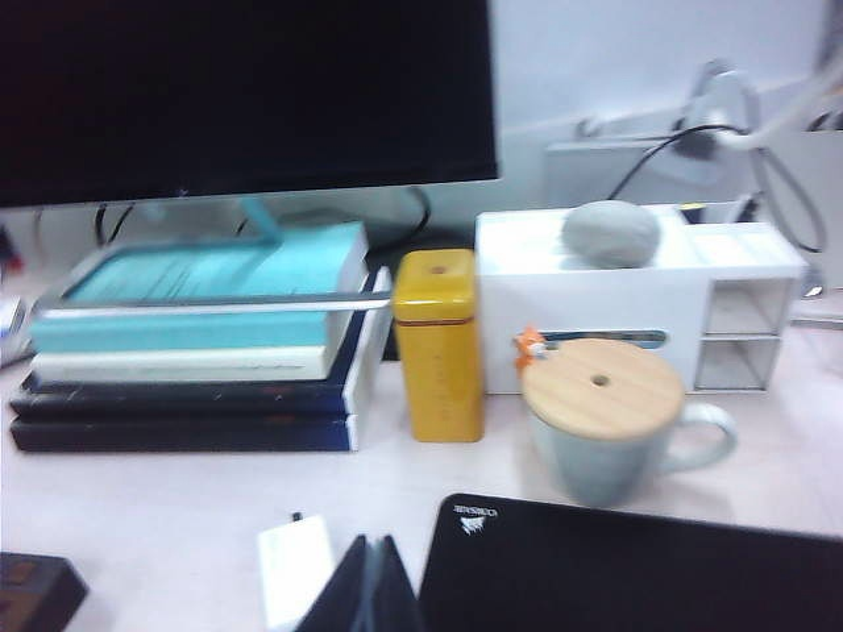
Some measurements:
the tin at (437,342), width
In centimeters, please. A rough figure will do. approx. 6 centimeters
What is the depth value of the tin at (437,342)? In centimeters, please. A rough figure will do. approx. 43 centimeters
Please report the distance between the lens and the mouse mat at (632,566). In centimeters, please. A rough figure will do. approx. 38 centimeters
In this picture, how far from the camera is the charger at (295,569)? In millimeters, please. approx. 376 millimeters
